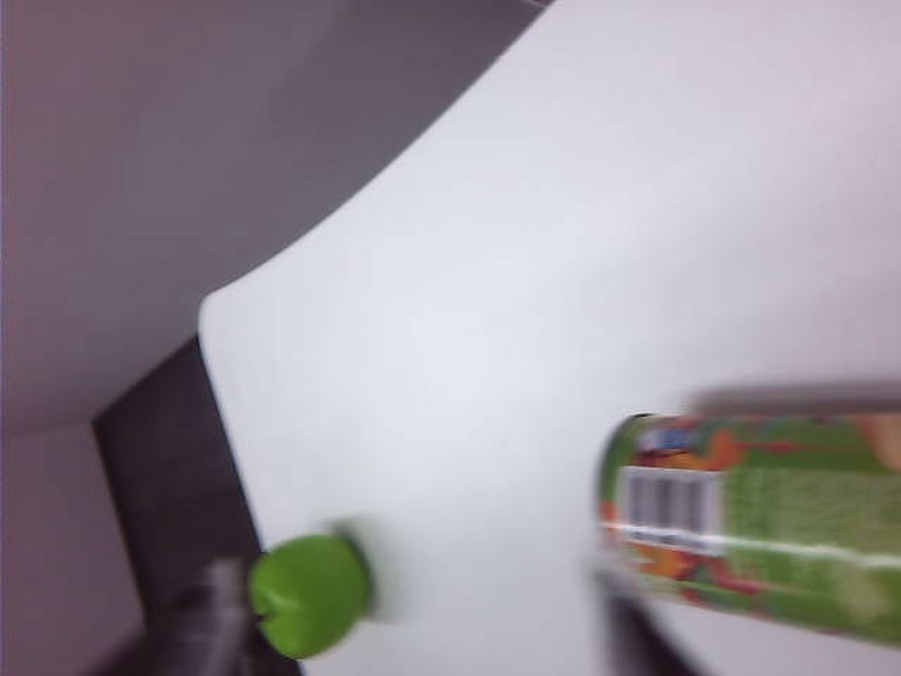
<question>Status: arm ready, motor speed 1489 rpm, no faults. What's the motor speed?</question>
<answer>The motor speed is 1489 rpm.</answer>
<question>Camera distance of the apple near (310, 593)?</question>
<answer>Approx. 42.5 centimeters.</answer>
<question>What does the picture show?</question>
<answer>A green apple near the edge of a white table and a colourful green can lying to its right, with blurry dark gripper fingers at the bottom.</answer>
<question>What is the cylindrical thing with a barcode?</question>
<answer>A green patterned can</answer>
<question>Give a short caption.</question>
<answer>Two green items on a white table</answer>
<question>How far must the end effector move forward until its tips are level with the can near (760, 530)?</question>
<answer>Approx. 6.7 centimeters.</answer>
